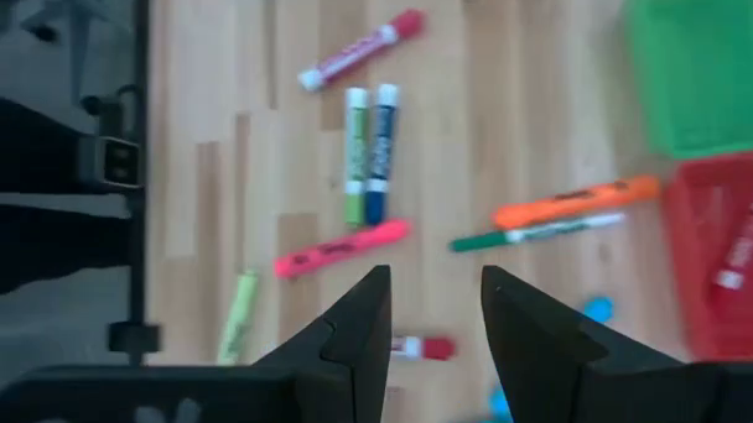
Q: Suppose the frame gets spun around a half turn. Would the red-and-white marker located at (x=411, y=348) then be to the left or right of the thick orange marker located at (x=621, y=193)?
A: right
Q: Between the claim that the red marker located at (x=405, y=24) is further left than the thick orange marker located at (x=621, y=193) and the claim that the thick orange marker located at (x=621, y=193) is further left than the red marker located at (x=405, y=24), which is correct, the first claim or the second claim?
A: the first claim
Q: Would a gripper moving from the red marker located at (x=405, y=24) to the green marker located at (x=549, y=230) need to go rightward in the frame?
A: yes
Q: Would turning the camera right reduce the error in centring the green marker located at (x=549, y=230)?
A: yes
